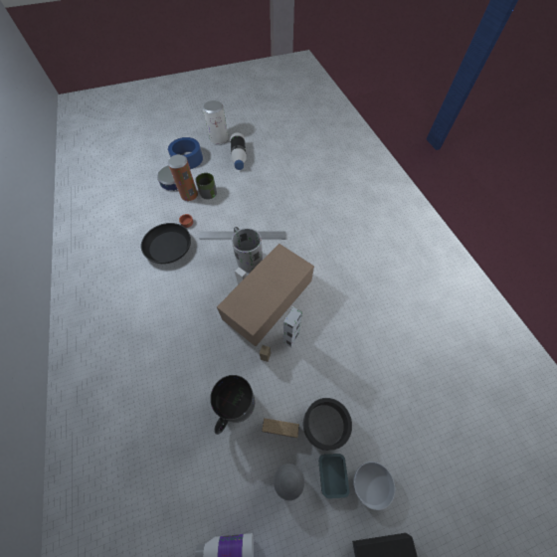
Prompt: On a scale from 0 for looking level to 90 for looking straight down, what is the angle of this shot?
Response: 60 degrees

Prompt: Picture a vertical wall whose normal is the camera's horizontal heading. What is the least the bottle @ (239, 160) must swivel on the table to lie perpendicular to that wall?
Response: 5 degrees

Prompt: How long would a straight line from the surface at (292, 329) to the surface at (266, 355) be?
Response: 0.09 meters

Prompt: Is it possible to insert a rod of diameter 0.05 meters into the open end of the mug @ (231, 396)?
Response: yes

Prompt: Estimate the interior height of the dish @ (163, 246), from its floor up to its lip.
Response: 0.02 meters

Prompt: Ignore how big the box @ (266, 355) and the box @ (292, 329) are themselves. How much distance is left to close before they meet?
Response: 0.04 meters

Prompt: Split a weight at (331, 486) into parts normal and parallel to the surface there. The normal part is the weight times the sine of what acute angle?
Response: 90 degrees

